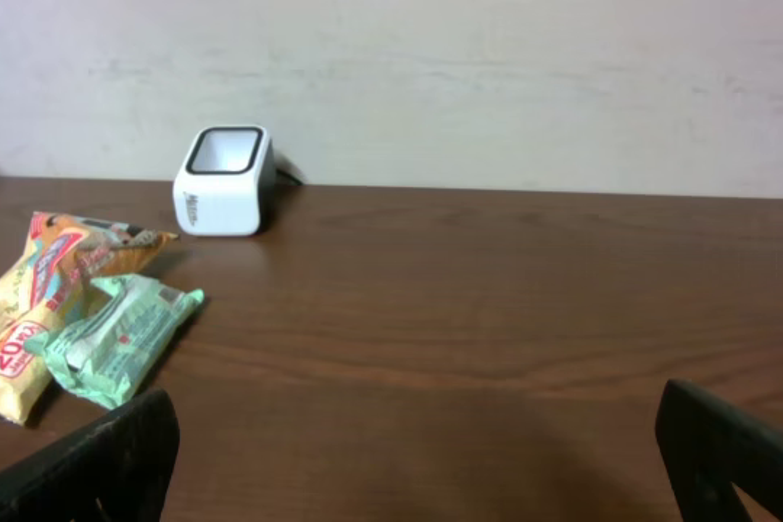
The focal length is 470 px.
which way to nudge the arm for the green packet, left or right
left

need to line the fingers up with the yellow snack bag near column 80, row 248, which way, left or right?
left

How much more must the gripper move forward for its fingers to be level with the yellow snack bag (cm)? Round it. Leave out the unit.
26

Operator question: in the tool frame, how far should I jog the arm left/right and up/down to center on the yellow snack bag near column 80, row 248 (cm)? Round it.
left 26, down 7

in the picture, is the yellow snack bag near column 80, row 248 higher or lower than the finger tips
higher

